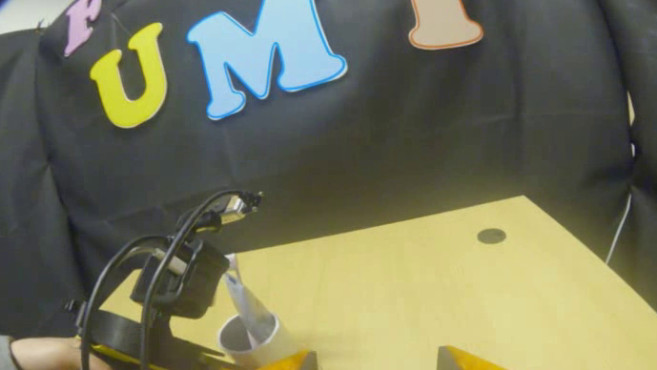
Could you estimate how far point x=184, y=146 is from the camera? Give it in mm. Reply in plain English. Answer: About 742 mm from the camera.
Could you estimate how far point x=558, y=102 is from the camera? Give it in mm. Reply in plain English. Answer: About 495 mm from the camera.
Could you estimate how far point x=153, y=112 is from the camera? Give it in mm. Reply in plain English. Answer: About 732 mm from the camera.
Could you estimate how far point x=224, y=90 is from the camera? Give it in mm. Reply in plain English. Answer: About 673 mm from the camera.
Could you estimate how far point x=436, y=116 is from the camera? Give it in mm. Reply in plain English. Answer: About 587 mm from the camera.
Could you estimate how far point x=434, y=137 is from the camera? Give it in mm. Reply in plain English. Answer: About 603 mm from the camera.
